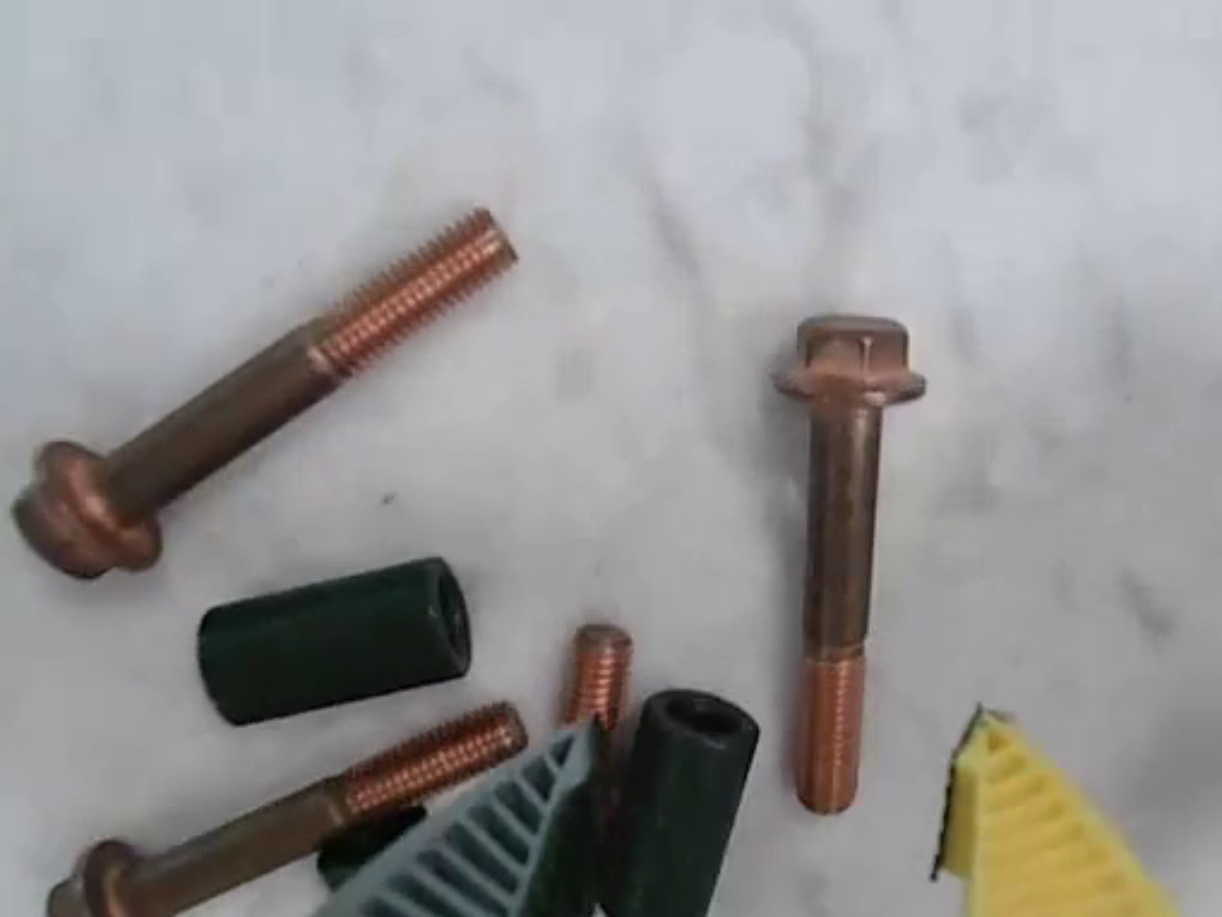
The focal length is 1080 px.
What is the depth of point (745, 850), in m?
0.185
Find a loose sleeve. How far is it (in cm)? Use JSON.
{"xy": [678, 814], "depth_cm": 16.7}
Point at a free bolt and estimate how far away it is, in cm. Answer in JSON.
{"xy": [839, 565], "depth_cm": 16.3}
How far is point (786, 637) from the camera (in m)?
0.175
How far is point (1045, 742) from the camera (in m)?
0.180
